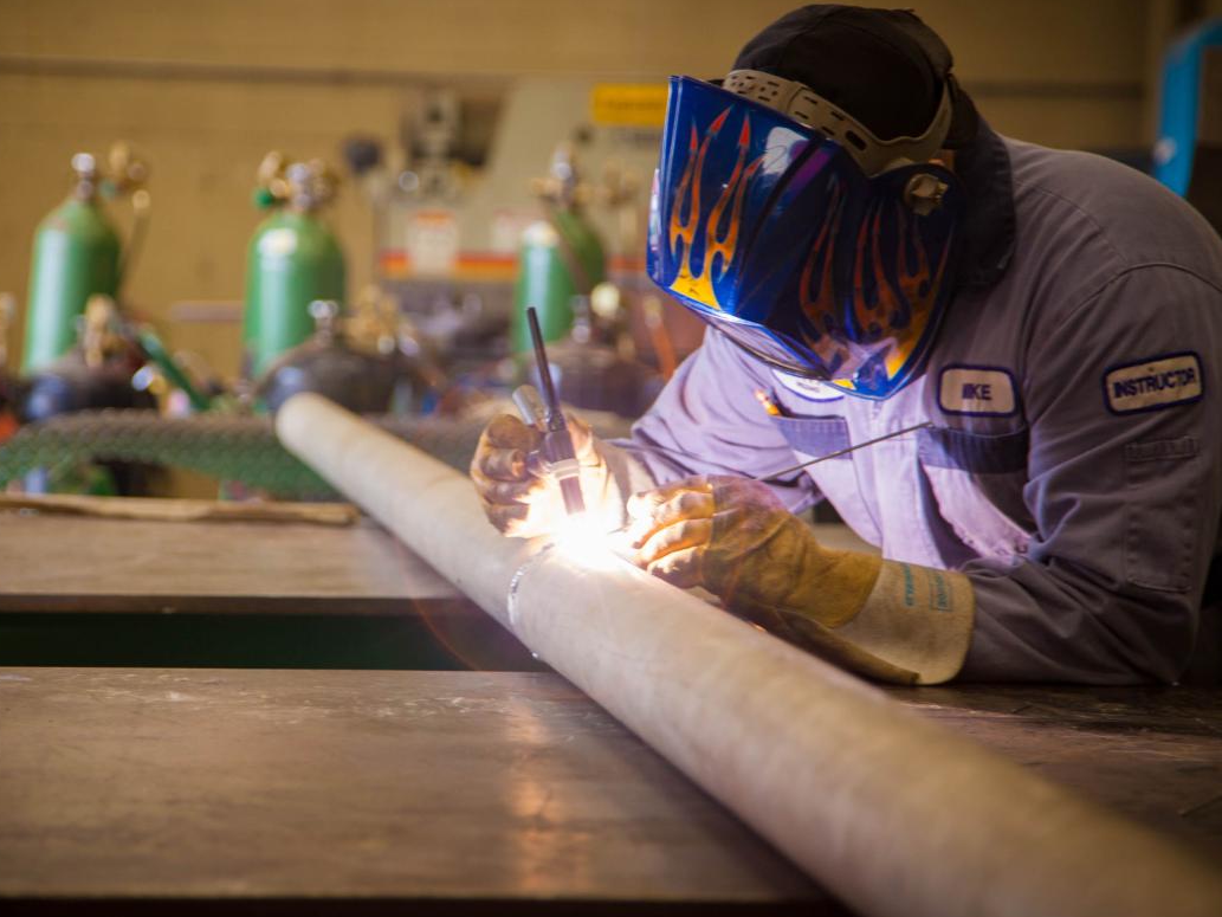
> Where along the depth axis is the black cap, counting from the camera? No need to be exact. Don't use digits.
one hundred seventy-seven centimetres
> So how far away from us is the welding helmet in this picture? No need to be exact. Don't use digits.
one hundred seventy-seven centimetres
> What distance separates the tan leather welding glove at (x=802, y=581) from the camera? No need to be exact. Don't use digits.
one hundred seventy-five centimetres
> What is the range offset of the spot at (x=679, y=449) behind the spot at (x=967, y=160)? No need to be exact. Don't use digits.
forty-five centimetres
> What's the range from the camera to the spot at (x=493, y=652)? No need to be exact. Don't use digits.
two hundred fifteen centimetres
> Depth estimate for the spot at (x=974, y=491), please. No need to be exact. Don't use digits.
one hundred eighty-nine centimetres
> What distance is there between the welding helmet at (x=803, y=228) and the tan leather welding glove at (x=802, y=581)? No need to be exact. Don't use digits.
twenty-eight centimetres
